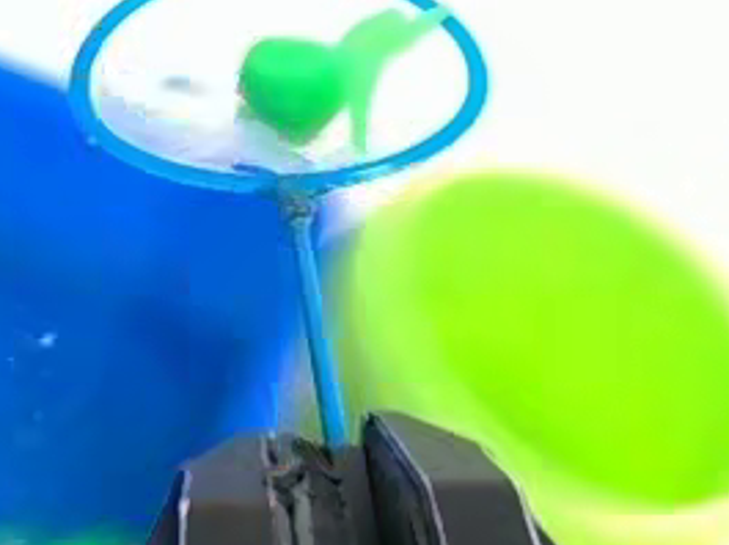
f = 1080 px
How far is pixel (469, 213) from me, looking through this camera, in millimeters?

Roughly 274 millimeters.

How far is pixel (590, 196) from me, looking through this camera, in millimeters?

Roughly 287 millimeters.

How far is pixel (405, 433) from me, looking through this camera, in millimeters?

Roughly 81 millimeters.

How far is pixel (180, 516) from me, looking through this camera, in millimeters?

Roughly 70 millimeters.

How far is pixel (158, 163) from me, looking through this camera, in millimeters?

Roughly 173 millimeters.

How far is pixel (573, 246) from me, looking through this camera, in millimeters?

Roughly 293 millimeters.

